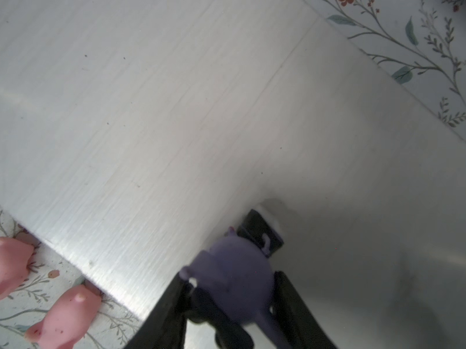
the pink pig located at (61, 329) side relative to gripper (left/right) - left
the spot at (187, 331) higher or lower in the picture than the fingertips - lower
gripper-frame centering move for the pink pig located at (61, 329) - left by 12.2 centimeters / down by 7.4 centimeters
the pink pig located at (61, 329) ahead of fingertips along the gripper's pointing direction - 1.8 centimeters
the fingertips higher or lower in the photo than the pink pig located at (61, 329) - higher
